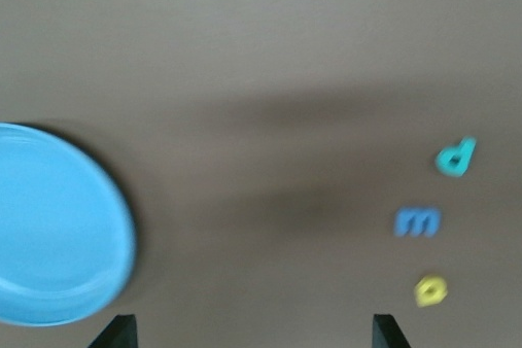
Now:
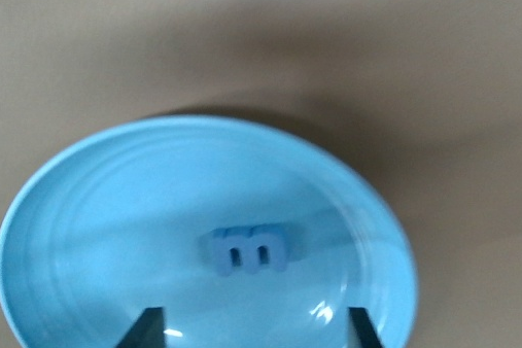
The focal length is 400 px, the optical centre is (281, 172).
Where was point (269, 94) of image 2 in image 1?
[68, 123]
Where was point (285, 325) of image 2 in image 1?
[71, 255]
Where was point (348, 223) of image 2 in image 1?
[103, 196]
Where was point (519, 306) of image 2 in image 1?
[209, 266]
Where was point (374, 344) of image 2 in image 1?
on the gripper
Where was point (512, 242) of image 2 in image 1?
[198, 224]
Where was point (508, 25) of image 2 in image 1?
[180, 110]
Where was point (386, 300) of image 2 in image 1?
[121, 243]
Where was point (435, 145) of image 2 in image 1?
[151, 163]
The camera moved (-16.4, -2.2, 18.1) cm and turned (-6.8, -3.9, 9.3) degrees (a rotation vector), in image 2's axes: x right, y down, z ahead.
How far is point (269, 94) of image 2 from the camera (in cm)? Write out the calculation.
Same point in image 1: (68, 123)
Lens distortion: small
With the camera's turn undone = (68, 123) rotated by (6.8, 3.9, -9.3) degrees = (90, 109)
Disparity in x = 90 - 269 = -179 px
Pixels from centre = 90 - 281 = -191 px
Depth = (focal length · move right - pixels from centre · move ahead) / disparity = (400 · (-16.4) - (-191) · 18.1) / (-179) = (-6560 - (-3457.1)) / (-179) = -3102.9 / (-179) = 17.3 cm
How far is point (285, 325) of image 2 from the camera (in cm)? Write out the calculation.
Same point in image 1: (71, 255)
Lens distortion: small
With the camera's turn undone = (71, 255) rotated by (6.8, 3.9, -9.3) degrees = (120, 234)
Disparity in x = 120 - 285 = -165 px
Pixels from centre = 120 - 281 = -161 px
Depth = (focal length · move right - pixels from centre · move ahead) / disparity = (400 · (-16.4) - (-161) · 18.1) / (-165) = (-6560 - (-2914.1)) / (-165) = -3645.9 / (-165) = 22.1 cm
